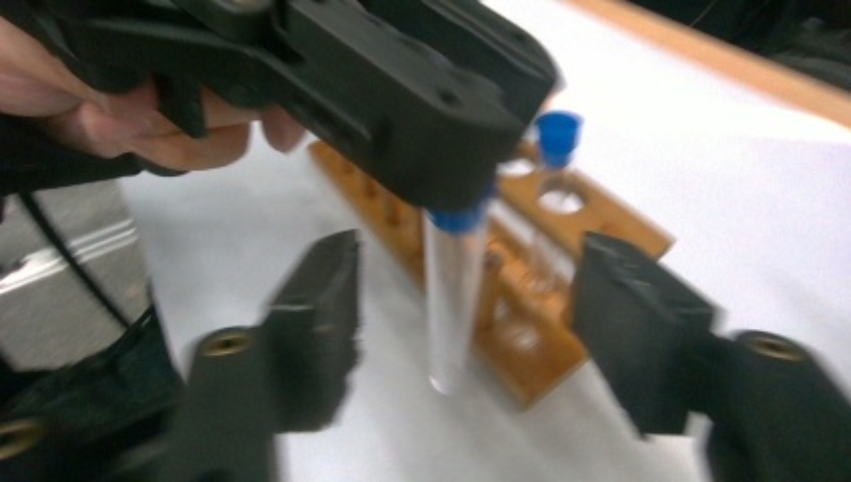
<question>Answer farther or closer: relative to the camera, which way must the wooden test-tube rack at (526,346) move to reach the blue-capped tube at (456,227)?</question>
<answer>Closer.</answer>
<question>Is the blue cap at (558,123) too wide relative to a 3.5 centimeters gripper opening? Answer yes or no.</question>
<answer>No.</answer>
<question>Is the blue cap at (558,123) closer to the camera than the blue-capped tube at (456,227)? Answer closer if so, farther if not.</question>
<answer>Farther.</answer>
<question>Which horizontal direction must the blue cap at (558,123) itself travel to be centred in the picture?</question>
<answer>Left.</answer>
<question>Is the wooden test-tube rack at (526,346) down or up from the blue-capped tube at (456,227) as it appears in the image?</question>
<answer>Down.</answer>
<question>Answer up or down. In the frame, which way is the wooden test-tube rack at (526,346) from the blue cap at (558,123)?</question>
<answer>Down.</answer>
